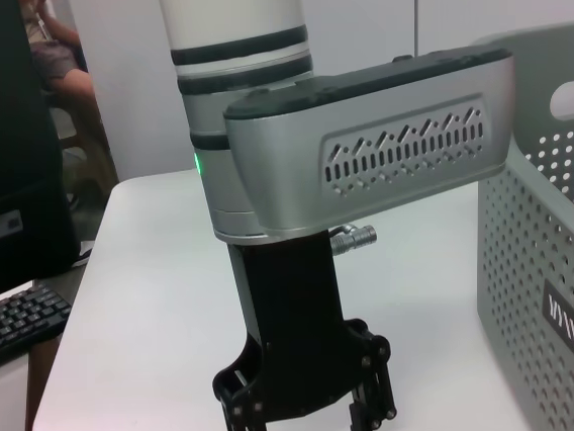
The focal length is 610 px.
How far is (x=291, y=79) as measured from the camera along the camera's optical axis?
0.221m

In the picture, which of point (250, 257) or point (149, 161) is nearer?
point (250, 257)

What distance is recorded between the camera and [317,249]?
0.248 meters

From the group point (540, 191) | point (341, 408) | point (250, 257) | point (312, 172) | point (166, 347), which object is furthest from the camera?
point (166, 347)

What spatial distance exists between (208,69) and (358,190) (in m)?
0.067

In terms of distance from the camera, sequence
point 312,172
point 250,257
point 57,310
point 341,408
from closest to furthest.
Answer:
point 312,172, point 250,257, point 341,408, point 57,310

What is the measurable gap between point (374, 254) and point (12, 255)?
1.472 ft

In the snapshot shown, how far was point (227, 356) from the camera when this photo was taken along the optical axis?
434 millimetres

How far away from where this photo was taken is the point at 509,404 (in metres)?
0.366

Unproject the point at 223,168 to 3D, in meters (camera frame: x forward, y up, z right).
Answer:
(0.222, 0.017, -0.023)

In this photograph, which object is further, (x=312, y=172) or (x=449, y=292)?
(x=449, y=292)

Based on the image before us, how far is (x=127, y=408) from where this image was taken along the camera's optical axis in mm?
402

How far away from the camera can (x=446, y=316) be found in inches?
17.41

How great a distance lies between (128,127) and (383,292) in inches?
16.69

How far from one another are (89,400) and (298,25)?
303 mm

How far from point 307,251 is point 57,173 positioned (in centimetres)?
54.9

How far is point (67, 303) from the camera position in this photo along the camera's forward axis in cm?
83.4

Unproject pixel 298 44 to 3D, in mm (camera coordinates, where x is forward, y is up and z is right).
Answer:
(220, 61, 4)

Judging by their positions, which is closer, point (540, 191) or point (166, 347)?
point (540, 191)

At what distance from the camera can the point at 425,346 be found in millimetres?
417

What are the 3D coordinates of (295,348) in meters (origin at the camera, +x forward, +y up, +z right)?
(0.260, -0.056, 0.004)

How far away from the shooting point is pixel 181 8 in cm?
21.0

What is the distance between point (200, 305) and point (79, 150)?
1.905 meters
